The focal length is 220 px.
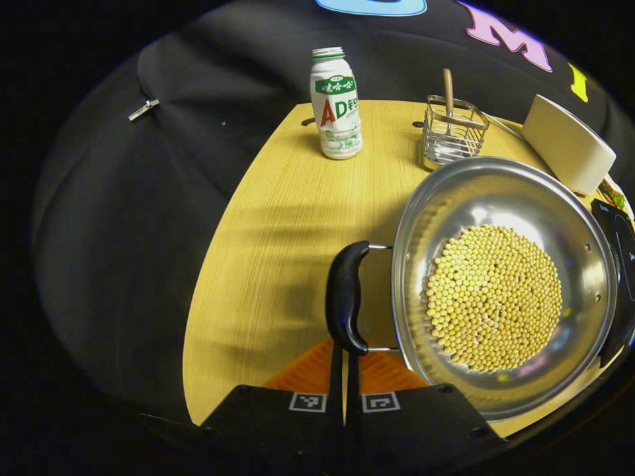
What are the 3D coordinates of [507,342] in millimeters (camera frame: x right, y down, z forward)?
(169, 110, 112)

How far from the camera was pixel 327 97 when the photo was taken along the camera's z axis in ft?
0.647

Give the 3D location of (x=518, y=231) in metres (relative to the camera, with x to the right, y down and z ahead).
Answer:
(0.225, -0.011, 0.162)

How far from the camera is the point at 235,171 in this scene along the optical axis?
0.645 metres

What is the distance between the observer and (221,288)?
0.210 metres

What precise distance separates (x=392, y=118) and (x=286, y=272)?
39.2 centimetres

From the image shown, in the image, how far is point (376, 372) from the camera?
8.7 cm

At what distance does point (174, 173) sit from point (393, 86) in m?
0.674

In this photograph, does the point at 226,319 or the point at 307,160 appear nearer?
the point at 226,319

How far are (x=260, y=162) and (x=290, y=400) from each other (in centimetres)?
34.0

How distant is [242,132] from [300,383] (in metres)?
0.721

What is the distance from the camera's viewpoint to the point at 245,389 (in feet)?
0.221

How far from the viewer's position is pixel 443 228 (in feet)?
0.582

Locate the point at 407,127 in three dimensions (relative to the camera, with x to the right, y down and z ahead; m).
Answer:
(0.161, -0.240, 0.329)

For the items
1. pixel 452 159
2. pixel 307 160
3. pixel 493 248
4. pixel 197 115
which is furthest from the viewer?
pixel 197 115

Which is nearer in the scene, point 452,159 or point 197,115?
point 452,159

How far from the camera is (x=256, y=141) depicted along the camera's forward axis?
0.620 meters

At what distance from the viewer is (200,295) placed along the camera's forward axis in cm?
20.8

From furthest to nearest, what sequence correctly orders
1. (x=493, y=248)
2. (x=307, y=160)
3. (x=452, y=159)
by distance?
(x=307, y=160) > (x=452, y=159) > (x=493, y=248)

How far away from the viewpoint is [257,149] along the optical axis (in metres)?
0.647

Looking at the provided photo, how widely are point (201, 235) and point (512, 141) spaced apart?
0.894 m

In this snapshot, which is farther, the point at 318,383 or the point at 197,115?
the point at 197,115

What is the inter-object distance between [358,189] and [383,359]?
0.216 meters
